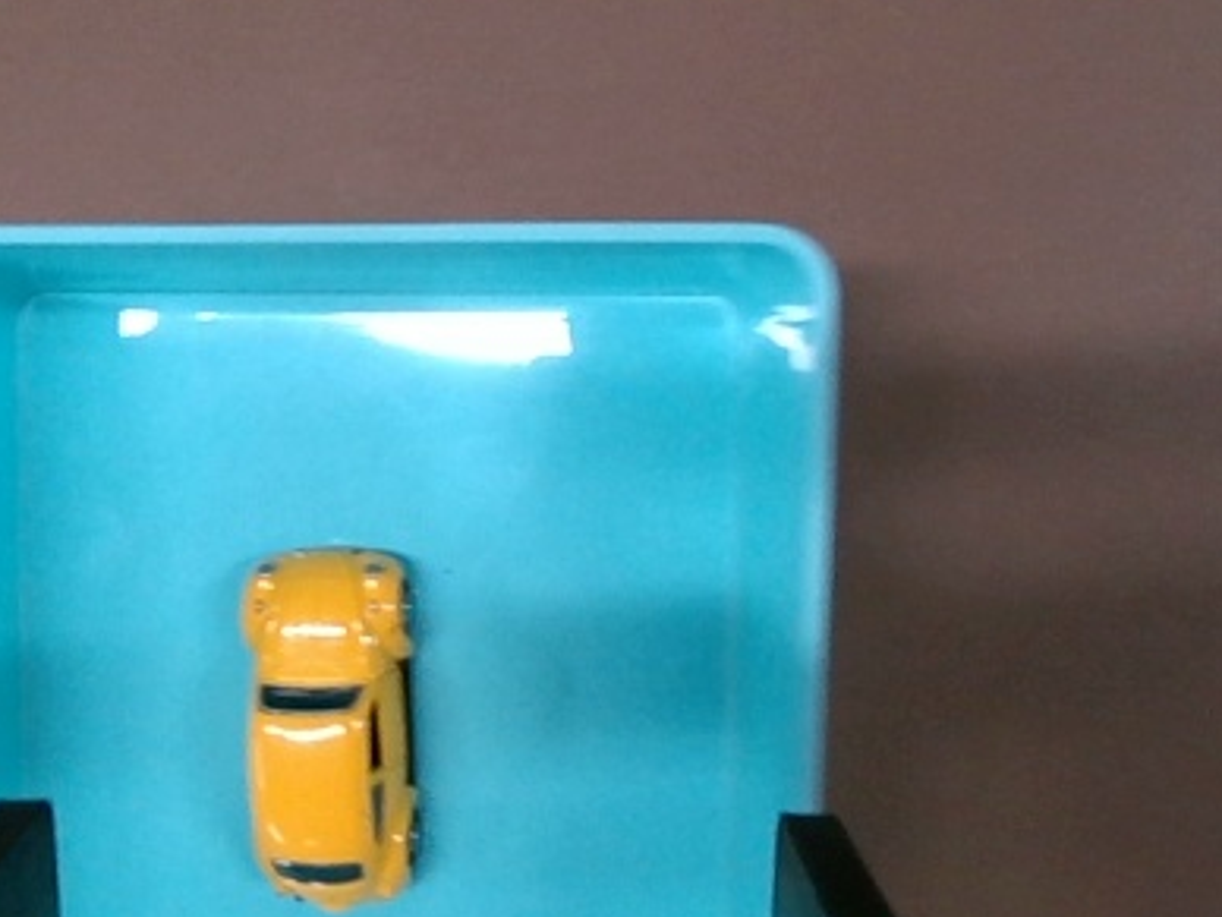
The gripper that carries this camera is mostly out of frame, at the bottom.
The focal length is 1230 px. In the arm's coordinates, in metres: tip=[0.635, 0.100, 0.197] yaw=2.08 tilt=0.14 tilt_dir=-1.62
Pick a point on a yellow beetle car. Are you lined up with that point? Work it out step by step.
Yellow beetle car: pixel (319, 609)
Where the gripper would land: (542, 619)
Offset right in the picture ≈ -0.061 m
Offset up in the picture ≈ 0.008 m
Picture right, in the arm's axes = (cos(yaw), sin(yaw)) = (cos(2.08), sin(2.08)) = (-0.487, 0.873)
Picture up, in the arm's axes = (-sin(yaw), cos(yaw)) = (-0.873, -0.487)
Move = offset right × picture right + offset up × picture up = -0.061 × (-0.487, 0.873) + 0.008 × (-0.873, -0.487) = (0.023, -0.057) m
New position = tip + move = (0.635, 0.100) + (0.023, -0.057) = (0.658, 0.043) m
Distance to move = √(0.023² + (-0.057)²) = 0.061 m
Lined up (within 0.02 m)? 0.061 ≥ 0.02, so no
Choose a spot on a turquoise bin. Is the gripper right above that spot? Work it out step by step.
Turquoise bin: pixel (39, 436)
Where the gripper would land: (542, 619)
Offset right in the picture ≈ -0.155 m
Offset up in the picture ≈ 0.057 m
Picture right, in the arm's axes = (cos(yaw), sin(yaw)) = (cos(2.08), sin(2.08)) = (-0.487, 0.873)
Picture up, in the arm's axes = (-sin(yaw), cos(yaw)) = (-0.873, -0.487)
Move = offset right × picture right + offset up × picture up = -0.155 × (-0.487, 0.873) + 0.057 × (-0.873, -0.487) = (0.026, -0.163) m
New position = tip + move = (0.635, 0.100) + (0.026, -0.163) = (0.661, -0.063) m
Distance to move = √(0.026² + (-0.163)²) = 0.165 m
Lined up (within 0.02 m)? 0.165 ≥ 0.02, so no
